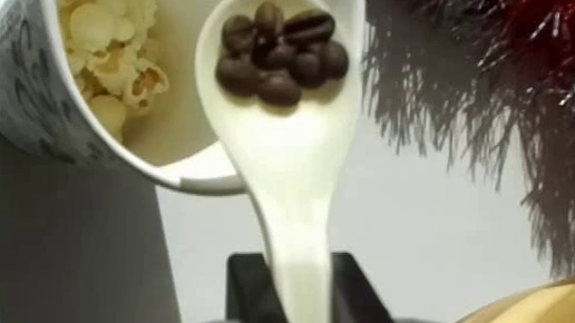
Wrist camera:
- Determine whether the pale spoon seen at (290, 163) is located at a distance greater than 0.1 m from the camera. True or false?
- true
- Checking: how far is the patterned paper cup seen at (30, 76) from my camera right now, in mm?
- 197 mm
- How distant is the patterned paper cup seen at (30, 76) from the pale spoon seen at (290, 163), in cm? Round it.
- 7 cm
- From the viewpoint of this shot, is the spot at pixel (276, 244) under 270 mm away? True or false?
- true
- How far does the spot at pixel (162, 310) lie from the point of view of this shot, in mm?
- 300 mm
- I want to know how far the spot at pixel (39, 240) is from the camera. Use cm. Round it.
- 27 cm
